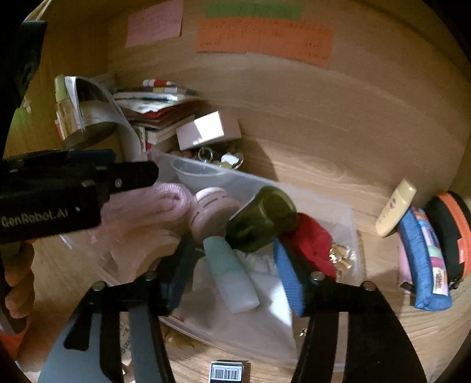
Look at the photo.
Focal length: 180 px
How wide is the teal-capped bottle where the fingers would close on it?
~0.025 m
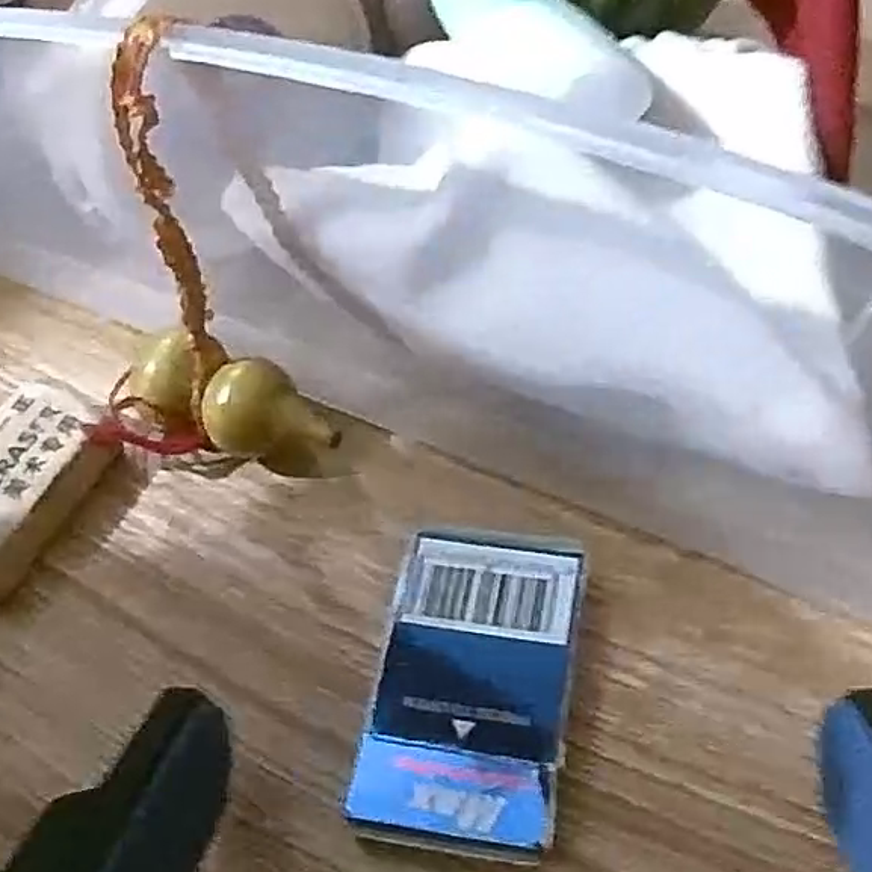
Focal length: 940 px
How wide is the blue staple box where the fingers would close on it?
~0.027 m
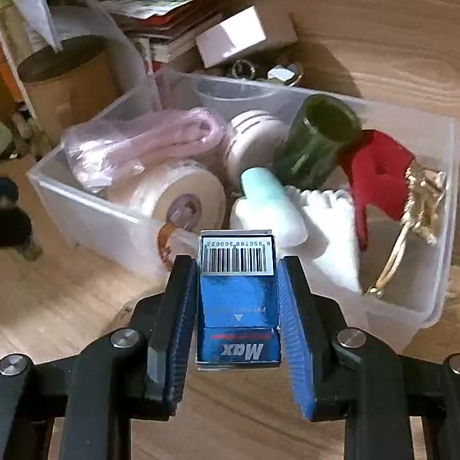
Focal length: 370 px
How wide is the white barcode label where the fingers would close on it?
~0.014 m
